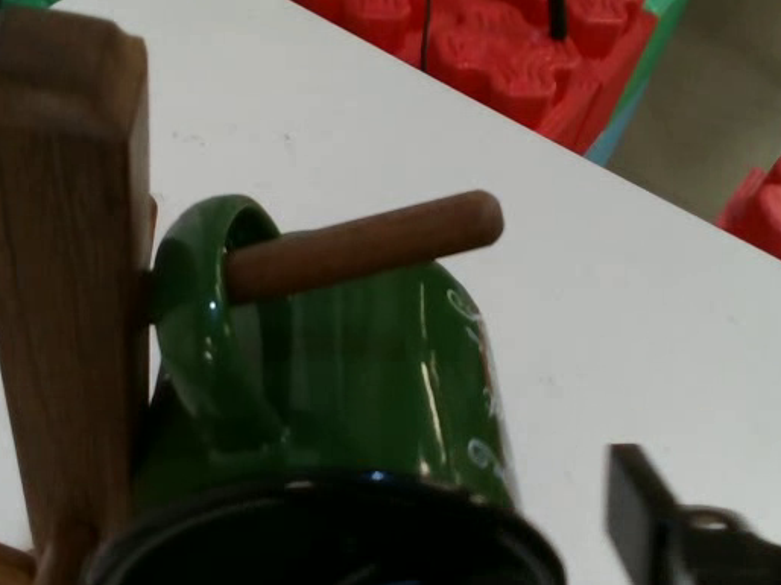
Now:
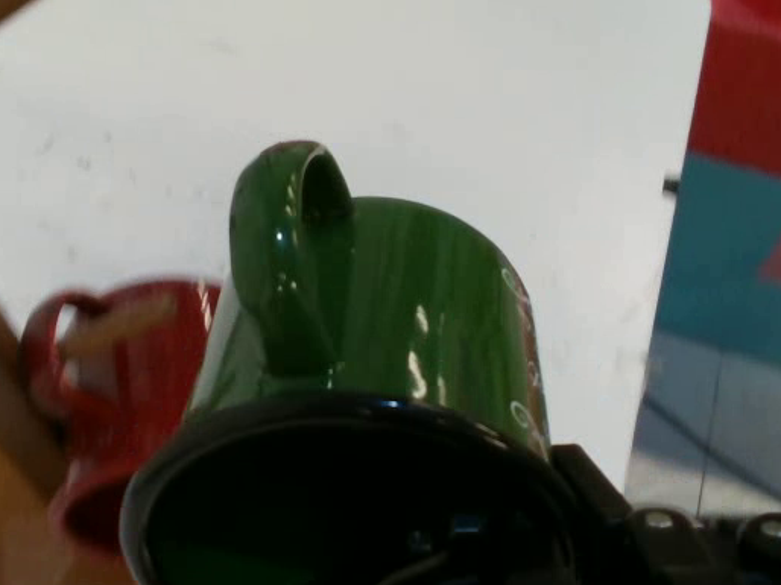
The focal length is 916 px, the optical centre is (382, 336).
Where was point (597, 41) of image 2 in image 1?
[770, 356]
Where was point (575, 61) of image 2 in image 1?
[744, 369]
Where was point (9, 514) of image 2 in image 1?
out of view
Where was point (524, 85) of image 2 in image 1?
[688, 379]
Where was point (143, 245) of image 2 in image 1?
hidden
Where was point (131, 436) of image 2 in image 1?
out of view
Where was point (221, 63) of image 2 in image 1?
hidden
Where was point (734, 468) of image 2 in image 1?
out of view
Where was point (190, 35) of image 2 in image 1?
hidden
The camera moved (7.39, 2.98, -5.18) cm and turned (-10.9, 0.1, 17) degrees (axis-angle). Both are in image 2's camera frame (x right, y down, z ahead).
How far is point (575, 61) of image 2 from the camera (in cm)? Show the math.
Same point in image 1: (744, 369)
Lens distortion: small
Corrected for the turn = (744, 369) rotated by (10.9, -0.1, -17) degrees = (718, 86)
Parallax in x = 718 - 575 = 143 px
Pixels from centre = 718 - 382 = 336 px
Depth = (focal length * move right - pixels from centre * move ahead) / parallax = (916 * 7.39 - 336 * (-5.18)) / 143 = (6769.24 - (-1740.48)) / 143 = 8509.72 / 143 = 59.5 cm
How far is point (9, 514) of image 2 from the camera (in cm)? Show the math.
Same point in image 1: out of view, so can't triangulate
Depth: about 43.1 cm
